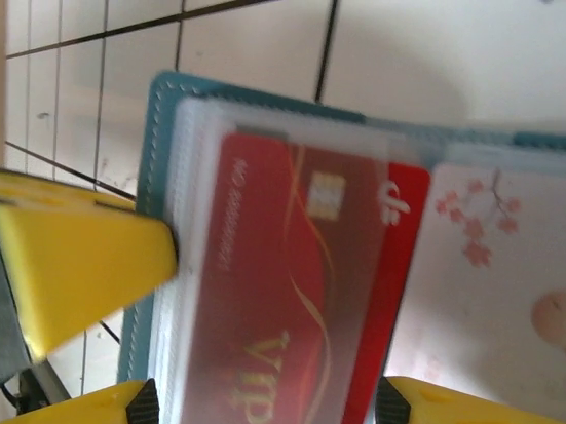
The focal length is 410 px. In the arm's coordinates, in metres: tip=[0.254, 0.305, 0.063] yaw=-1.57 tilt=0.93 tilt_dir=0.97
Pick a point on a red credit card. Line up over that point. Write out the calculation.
Red credit card: at (300, 228)
Spot straight below the gripper: (350, 372)
Error right in the picture ≈ 0.000 m
Error up in the picture ≈ 0.040 m
Picture right, in the arm's axes = (cos(yaw), sin(yaw)) = (cos(-1.57), sin(-1.57)) = (0.001, -1.000)
Picture up, in the arm's axes = (-sin(yaw), cos(yaw)) = (1.000, 0.001)
Move = error right × picture right + error up × picture up = 0.000 × (0.001, -1.000) + 0.040 × (1.000, 0.001) = (0.040, 0.000) m
Goal = tip + move = (0.254, 0.305) + (0.040, 0.000) = (0.294, 0.305) m
Distance to move = √(0.040² + 0.000²) = 0.040 m
Already lined up (within 0.02 m)? 0.040 ≥ 0.02, so no
